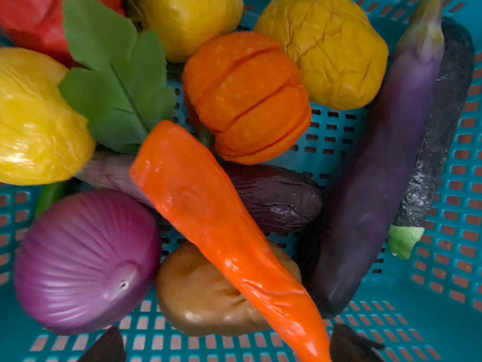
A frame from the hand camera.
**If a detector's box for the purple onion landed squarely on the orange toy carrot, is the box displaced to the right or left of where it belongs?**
right

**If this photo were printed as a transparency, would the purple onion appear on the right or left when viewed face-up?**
left

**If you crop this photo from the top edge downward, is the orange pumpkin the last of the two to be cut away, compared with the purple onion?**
no

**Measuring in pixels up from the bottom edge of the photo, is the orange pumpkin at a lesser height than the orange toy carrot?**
no

